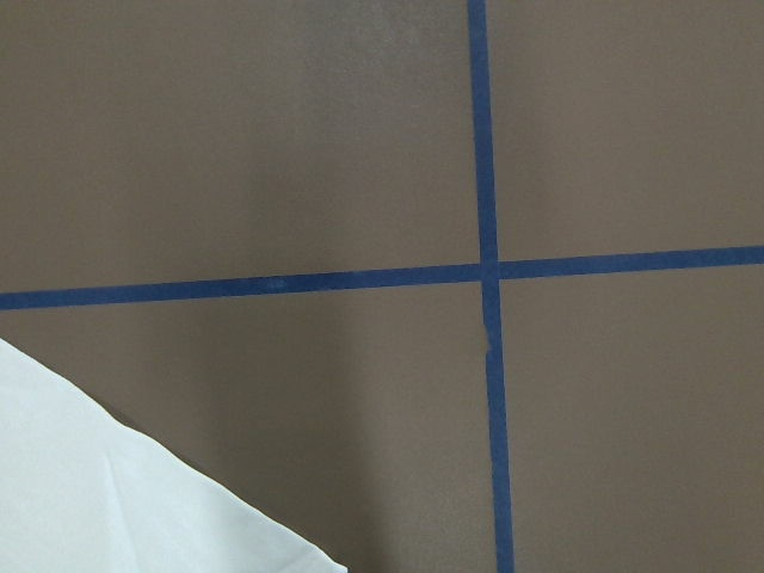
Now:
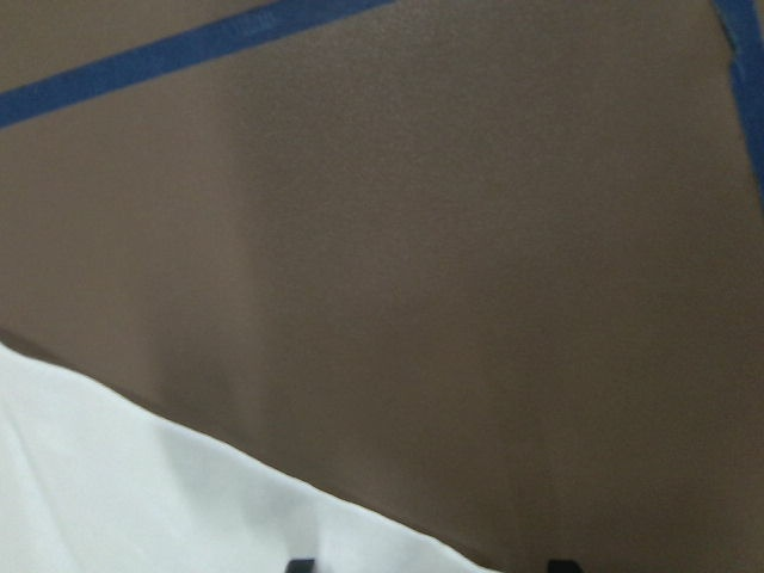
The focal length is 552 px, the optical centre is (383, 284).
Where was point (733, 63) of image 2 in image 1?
[488, 353]
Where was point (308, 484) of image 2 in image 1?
[258, 510]
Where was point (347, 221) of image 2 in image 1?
[301, 387]
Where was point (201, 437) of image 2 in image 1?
[207, 479]
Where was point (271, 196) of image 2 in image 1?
[266, 367]
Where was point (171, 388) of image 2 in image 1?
[196, 452]
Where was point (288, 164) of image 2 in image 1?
[277, 354]
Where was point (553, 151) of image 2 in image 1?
[403, 375]
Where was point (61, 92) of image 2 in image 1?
[166, 292]
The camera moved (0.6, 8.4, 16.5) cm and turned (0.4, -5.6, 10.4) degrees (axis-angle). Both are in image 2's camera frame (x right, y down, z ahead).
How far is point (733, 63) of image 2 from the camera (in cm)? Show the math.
Match in image 1: (488, 353)
Lens distortion: small
With the camera's turn undone = (488, 353) rotated by (-0.4, 5.6, -10.4) degrees = (556, 333)
Shift in y = 333 - 63 = 270 px
Pixels from centre = 333 - 284 = 49 px
Depth = (focal length * move down - pixels from centre * move ahead) / shift = (552 * 8.4 - 49 * 16.5) / 270 = (4636.8 - 808.5) / 270 = 3828.3 / 270 = 14.2 cm
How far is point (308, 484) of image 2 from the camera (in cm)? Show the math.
Match in image 1: (258, 510)
Lens distortion: small
With the camera's turn undone = (258, 510) rotated by (-0.4, 5.6, -10.4) degrees = (356, 525)
Shift in x = 356 - 308 = 48 px
Pixels from centre = 356 - 383 = -27 px
Depth = (focal length * move right - pixels from centre * move ahead) / shift = (552 * 0.6 - (-27) * 16.5) / 48 = (331.2 - (-445.5)) / 48 = 776.7 / 48 = 16.2 cm
